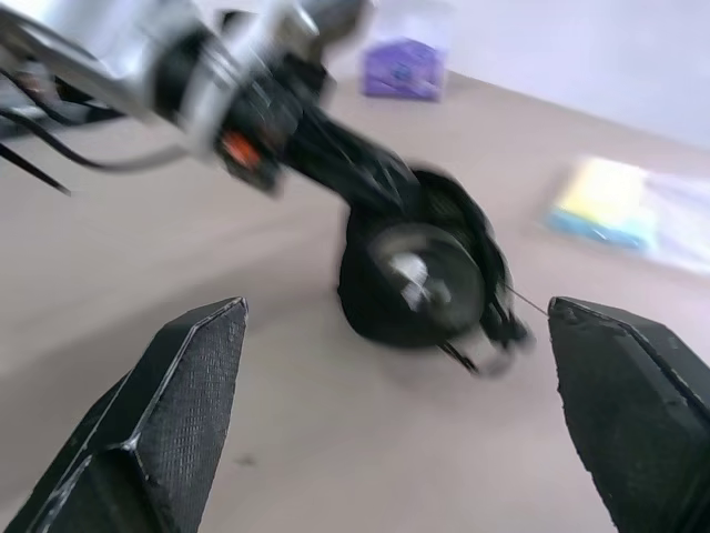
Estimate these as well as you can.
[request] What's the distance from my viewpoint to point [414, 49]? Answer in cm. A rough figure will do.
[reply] 62 cm.
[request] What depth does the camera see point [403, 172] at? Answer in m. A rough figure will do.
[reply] 0.20 m.
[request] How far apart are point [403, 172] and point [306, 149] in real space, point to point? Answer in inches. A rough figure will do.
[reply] 2 in.
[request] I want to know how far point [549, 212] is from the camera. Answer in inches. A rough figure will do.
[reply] 15 in.
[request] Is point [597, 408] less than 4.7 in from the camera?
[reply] Yes.
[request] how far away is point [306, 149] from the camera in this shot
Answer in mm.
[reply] 196 mm.
